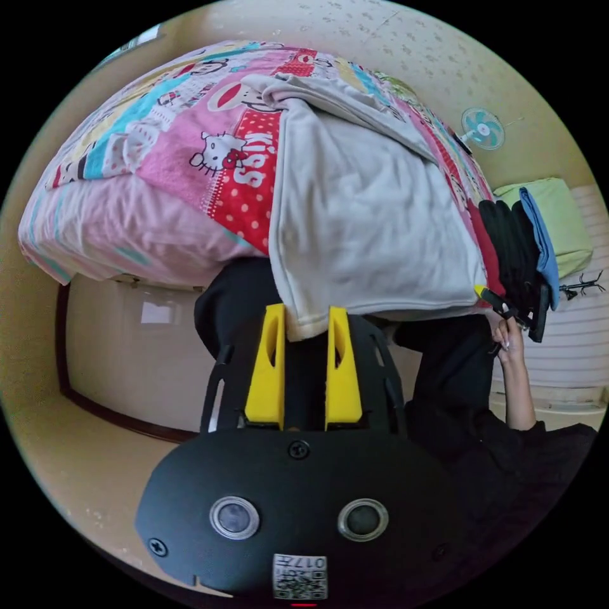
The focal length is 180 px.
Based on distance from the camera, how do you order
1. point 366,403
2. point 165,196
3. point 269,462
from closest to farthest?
point 269,462 → point 366,403 → point 165,196

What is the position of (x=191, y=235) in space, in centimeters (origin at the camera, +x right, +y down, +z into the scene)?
(-12.2, -7.9, 15.6)

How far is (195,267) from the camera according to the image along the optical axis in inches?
8.54

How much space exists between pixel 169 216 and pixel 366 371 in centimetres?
22.0

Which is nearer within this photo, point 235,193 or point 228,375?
point 228,375

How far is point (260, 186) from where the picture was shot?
15.2 cm

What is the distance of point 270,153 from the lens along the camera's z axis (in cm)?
15.4

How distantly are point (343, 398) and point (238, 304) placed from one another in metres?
0.142

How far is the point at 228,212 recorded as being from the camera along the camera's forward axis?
14.9cm

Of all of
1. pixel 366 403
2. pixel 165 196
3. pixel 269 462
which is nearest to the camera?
pixel 269 462

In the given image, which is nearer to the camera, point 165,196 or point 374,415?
point 374,415

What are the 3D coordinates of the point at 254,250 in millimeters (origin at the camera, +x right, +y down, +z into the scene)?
(-55, -64, 177)

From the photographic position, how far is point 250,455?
4.4cm

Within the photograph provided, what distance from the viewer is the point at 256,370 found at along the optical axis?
7.7 centimetres

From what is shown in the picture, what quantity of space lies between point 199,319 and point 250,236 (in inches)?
4.42

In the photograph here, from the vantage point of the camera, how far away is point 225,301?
0.585 feet

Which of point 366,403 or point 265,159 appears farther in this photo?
point 265,159

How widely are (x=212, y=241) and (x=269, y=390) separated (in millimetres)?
165

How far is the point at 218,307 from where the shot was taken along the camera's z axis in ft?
0.594

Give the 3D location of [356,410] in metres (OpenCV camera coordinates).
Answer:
(0.020, 0.040, 0.064)

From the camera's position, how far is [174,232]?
0.491 feet

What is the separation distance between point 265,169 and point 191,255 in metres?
0.130

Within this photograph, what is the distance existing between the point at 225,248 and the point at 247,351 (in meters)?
0.138
